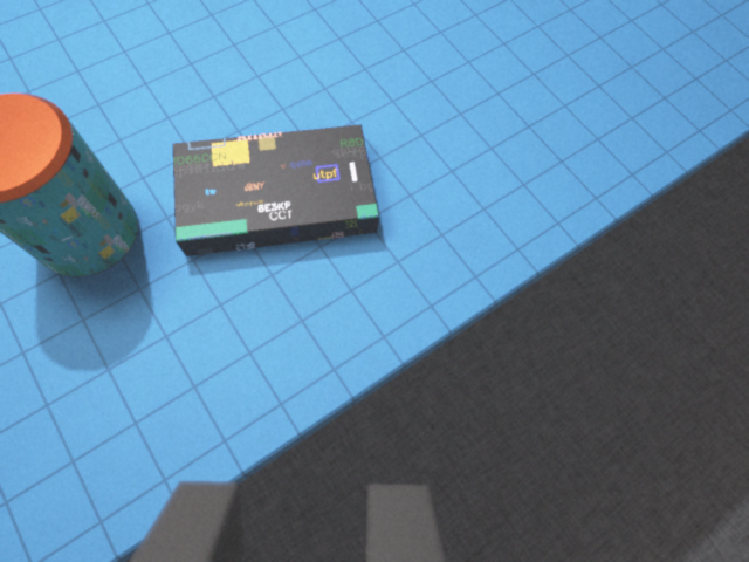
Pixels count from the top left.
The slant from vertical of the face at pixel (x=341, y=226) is 1°.
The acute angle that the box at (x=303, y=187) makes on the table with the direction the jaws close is 10°.
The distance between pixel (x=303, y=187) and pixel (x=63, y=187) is 6.0 inches.
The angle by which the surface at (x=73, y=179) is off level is 90°.
